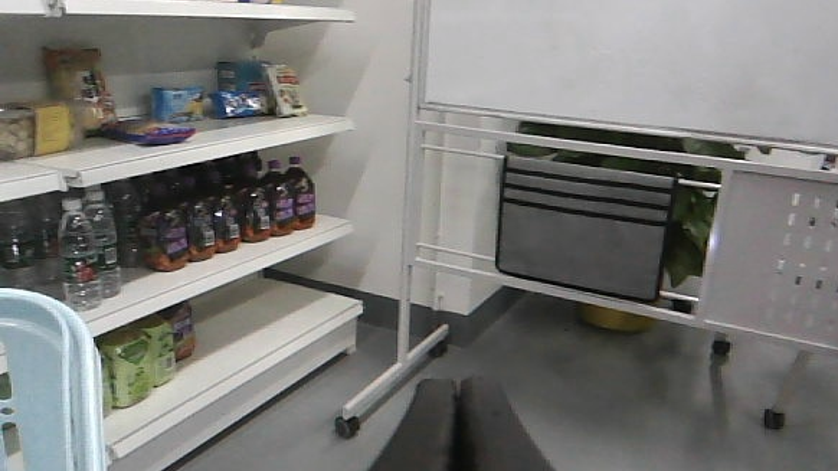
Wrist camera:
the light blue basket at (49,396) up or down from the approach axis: down
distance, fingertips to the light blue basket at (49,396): 32 centimeters
